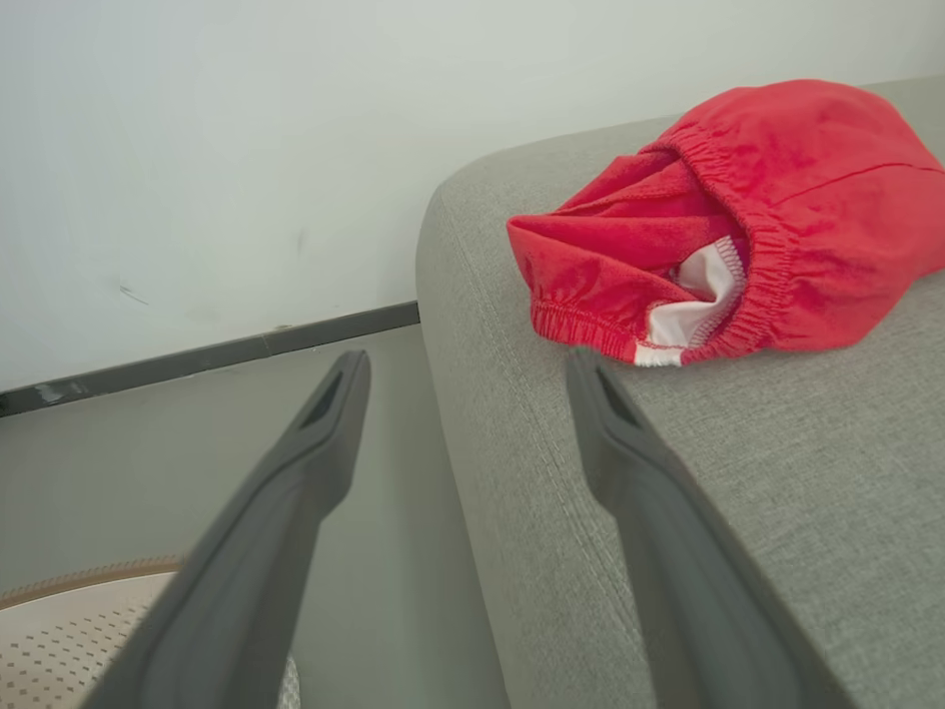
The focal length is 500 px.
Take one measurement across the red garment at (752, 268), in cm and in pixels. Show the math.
True span ≈ 11.9 cm
Opposite edges: (669, 129), (801, 350)
Span in the image = sqrt((801 - 669)^2 + (350 - 129)^2) = 257 px
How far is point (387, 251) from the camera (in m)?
0.792
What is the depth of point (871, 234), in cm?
20.0
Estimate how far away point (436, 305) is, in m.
0.408
